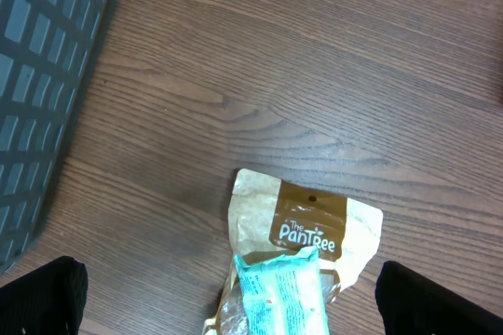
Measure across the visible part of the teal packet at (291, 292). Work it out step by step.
Physical size ≈ 7.4 cm
Endpoints: (242, 298), (320, 290)
Size in the image = √((320 - 242)² + (298 - 290)²) = 78 px
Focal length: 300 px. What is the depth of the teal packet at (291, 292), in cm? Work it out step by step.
Distance = focal length · physical size / size in the image = 300 · 7.4 / 78 = 28.5 cm
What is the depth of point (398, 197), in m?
0.315
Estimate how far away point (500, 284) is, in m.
0.312
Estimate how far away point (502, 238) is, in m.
0.311
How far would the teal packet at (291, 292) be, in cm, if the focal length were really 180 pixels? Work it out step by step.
Distance = focal length · physical size / size in the image = 180 · 7.4 / 78 = 17.1 cm
